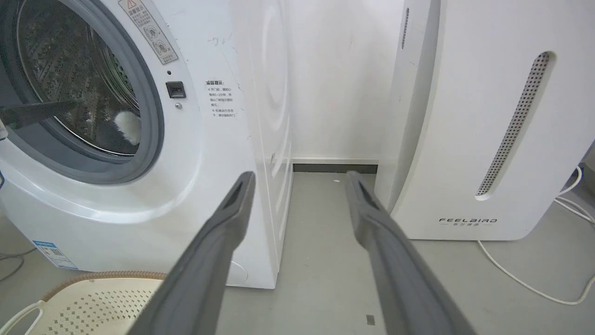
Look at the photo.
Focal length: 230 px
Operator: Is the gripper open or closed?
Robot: The gripper is open.
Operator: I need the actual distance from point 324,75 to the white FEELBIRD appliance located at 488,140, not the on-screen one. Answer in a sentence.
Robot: The Euclidean distance from point 324,75 to the white FEELBIRD appliance located at 488,140 measures 482 mm.
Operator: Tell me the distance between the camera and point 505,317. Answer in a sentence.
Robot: In this image, the depth of point 505,317 is roughly 468 mm.
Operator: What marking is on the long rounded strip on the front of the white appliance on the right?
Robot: Rows of small dark dots
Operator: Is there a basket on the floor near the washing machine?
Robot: Yes, there is.
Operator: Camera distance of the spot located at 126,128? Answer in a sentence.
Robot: The camera's distance to the spot located at 126,128 comes out to 457 mm.
